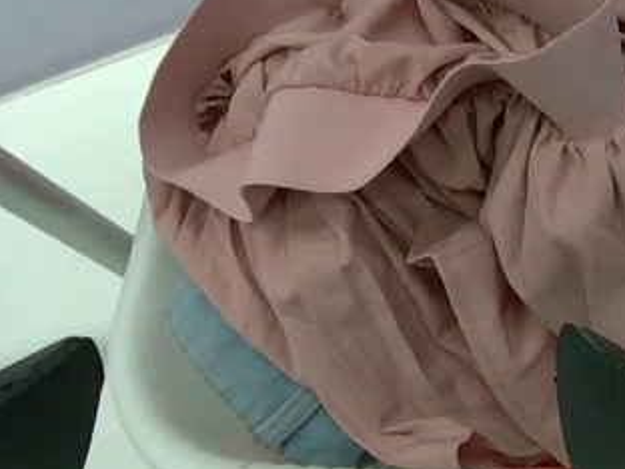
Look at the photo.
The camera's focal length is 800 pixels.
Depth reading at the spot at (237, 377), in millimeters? 357 mm
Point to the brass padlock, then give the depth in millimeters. I don't see any brass padlock in this image.
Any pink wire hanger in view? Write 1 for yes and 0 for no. 0
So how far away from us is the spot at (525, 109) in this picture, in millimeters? 270 mm
